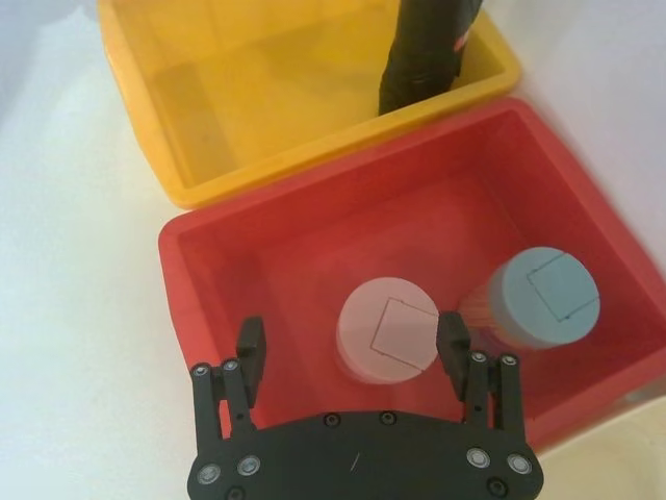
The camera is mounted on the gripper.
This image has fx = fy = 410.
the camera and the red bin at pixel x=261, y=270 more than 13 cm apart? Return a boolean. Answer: True
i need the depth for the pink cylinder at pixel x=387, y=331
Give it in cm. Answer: 19.1 cm
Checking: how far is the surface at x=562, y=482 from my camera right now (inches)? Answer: 9.7 in
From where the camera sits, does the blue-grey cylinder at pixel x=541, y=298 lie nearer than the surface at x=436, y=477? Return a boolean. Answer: False
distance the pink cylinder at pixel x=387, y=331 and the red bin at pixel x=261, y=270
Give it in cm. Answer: 11.9 cm
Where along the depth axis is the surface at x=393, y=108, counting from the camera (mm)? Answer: 290 mm
